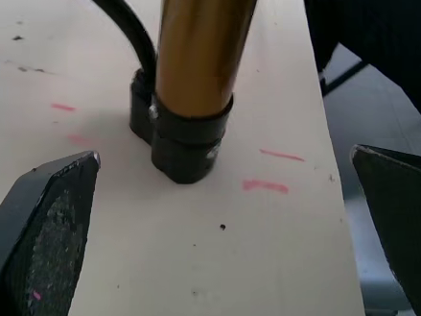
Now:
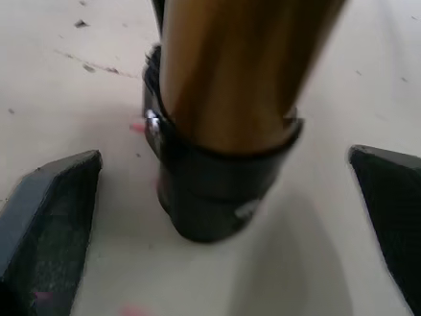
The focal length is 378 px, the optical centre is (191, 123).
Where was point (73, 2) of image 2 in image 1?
[11, 22]
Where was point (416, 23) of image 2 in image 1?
[279, 28]
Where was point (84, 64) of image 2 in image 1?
[22, 67]
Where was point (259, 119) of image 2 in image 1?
moved
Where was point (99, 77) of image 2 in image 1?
[33, 75]
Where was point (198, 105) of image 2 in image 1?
moved
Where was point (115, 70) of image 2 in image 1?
[45, 70]
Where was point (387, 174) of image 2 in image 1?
on the gripper
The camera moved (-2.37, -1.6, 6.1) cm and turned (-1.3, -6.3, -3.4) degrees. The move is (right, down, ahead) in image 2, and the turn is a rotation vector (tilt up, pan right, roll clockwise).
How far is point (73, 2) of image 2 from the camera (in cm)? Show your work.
Same point in image 1: (11, 22)
Lens distortion: small
With the camera's turn undone = (11, 22) rotated by (1.3, 6.3, 3.4) degrees = (65, 8)
Parallax in x = 65 - 73 = -8 px, too small to triangulate
Depth ≈ 15.5 cm
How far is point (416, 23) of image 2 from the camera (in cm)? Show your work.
Same point in image 1: (279, 28)
Lens distortion: small
With the camera's turn undone = (279, 28) rotated by (1.3, 6.3, 3.4) degrees = (331, 22)
Parallax in x = 331 - 416 = -85 px
Pixels from centre = 331 - 191 = 140 px
Depth = (focal length * move right - pixels from centre * move ahead) / parallax = (378 * (-2.37) - 140 * 6.1) / (-85) = (-895.86 - 854) / (-85) = -1749.86 / (-85) = 20.6 cm
